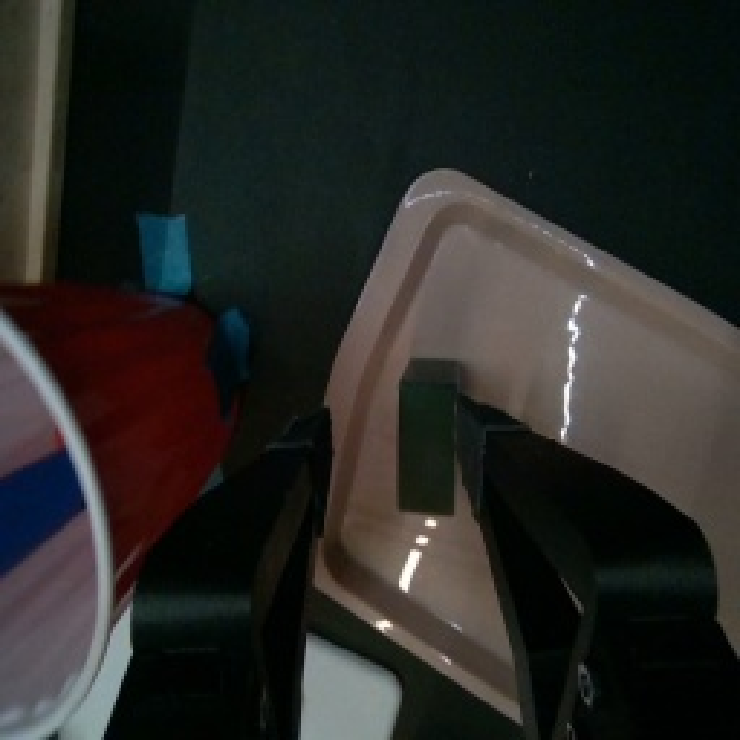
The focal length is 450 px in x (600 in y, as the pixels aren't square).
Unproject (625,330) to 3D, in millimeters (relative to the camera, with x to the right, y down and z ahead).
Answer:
(109, -13, 193)

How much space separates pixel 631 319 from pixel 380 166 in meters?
0.119

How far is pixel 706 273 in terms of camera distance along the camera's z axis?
18.5 centimetres

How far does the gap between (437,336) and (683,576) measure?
0.141 metres

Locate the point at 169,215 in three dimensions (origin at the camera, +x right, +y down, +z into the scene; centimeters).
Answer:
(-9.9, -5.7, 21.8)

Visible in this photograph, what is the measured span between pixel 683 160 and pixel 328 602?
219 mm

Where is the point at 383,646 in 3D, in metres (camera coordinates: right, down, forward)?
(0.005, 0.105, 0.230)

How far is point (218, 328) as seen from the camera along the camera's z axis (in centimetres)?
21.5

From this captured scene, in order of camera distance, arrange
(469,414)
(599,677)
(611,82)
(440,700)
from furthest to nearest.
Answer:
(440,700), (611,82), (469,414), (599,677)

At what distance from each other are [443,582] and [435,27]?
0.187m

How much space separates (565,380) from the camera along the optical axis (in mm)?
199

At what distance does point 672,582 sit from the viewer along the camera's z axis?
0.232 feet

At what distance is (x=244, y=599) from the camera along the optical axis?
0.233 feet

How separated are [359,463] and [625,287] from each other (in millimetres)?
131

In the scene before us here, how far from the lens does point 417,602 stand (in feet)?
0.727

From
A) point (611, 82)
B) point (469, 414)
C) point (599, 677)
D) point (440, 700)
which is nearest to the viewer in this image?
point (599, 677)

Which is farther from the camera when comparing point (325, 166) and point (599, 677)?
point (325, 166)

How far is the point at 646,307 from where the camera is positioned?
191mm

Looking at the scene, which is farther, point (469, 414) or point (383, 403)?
point (383, 403)

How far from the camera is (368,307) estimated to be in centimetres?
20.1

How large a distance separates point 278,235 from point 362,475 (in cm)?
9.4

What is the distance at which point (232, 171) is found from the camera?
0.690 ft
